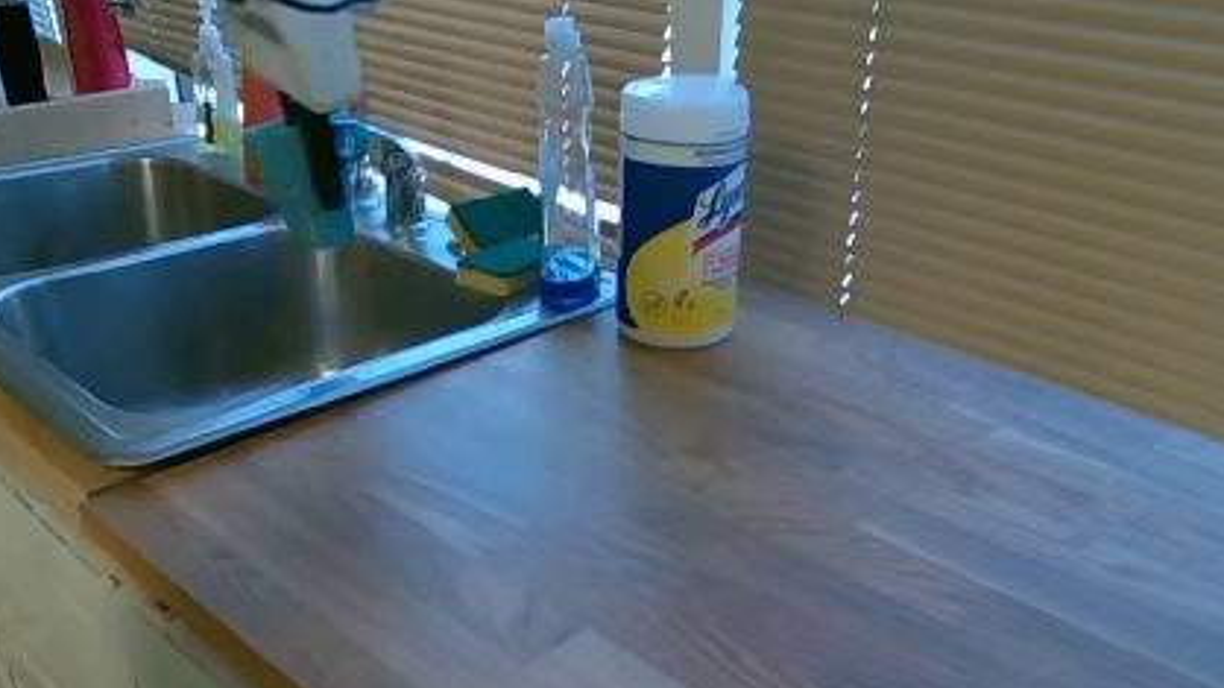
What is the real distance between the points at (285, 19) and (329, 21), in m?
0.03
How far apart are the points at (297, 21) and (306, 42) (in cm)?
1.3
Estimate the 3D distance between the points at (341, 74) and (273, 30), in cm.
7.1
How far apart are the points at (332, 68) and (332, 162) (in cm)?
12.6
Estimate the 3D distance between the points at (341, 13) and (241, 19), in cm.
13.9
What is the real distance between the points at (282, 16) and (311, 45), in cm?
2.5
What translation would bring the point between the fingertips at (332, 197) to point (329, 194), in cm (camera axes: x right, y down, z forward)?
0.0, 0.1, -1.2
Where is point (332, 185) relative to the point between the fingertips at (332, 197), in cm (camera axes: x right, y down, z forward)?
0.3, -0.5, -1.5
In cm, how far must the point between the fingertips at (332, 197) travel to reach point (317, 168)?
3.4
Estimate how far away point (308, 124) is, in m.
0.86
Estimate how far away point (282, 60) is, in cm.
80.3
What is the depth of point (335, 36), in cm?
76.3
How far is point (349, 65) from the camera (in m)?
0.78
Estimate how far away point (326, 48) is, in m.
0.76
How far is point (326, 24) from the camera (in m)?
0.76
